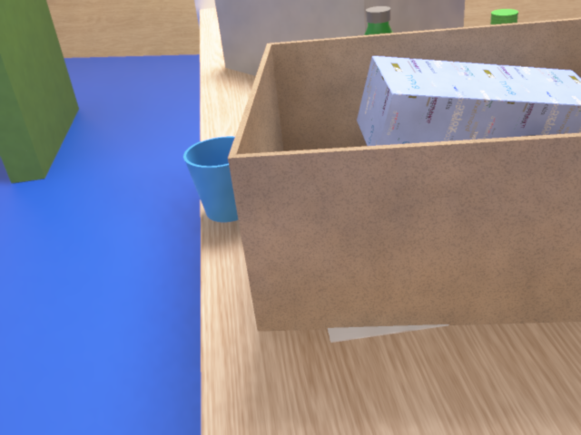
Question: The cup seen at [213, 177] and the box seen at [465, 101]: which one is nearer to the camera?
Answer: the box

Question: Can you tell how far pixel [510, 379] is from the camera, in cm?
Answer: 44.6 centimeters

Question: What's the distance from my viewpoint to pixel [457, 134], in cm?
Answer: 54.2 centimeters

Question: Which is closer to the camera if you compare pixel [529, 198] and pixel [356, 101]?
Answer: pixel [529, 198]

Question: which of pixel [241, 90] and pixel [55, 159] does the camera see from farther away
Answer: pixel [55, 159]

